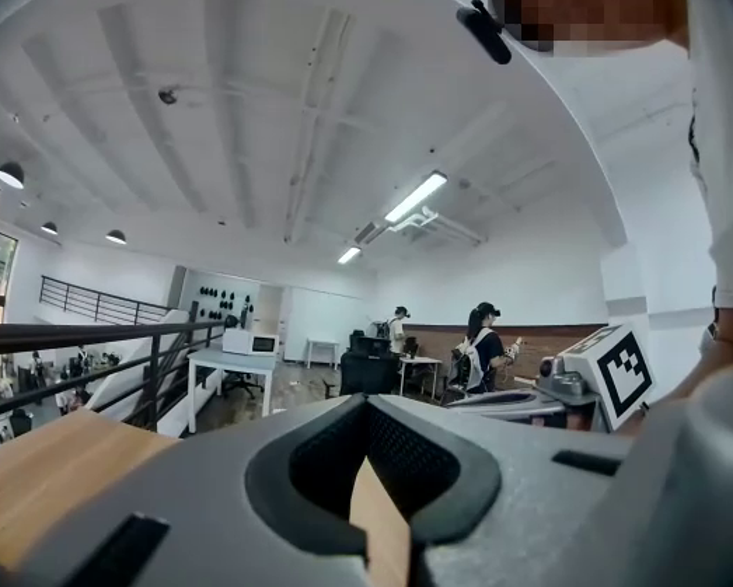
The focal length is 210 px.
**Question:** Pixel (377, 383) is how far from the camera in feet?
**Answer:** Depth: 5.7 feet.

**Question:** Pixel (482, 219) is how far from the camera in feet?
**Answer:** Depth: 10.1 feet.

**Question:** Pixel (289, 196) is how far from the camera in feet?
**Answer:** Depth: 11.3 feet.

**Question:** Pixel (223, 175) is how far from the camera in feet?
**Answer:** Depth: 10.3 feet.

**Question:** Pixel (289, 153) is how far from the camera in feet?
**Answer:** Depth: 8.6 feet.

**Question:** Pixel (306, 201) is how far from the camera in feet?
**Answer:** Depth: 11.5 feet.

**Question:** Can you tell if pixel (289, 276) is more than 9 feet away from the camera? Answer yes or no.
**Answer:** Yes

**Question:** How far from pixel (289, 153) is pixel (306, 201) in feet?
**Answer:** About 3.2 feet.

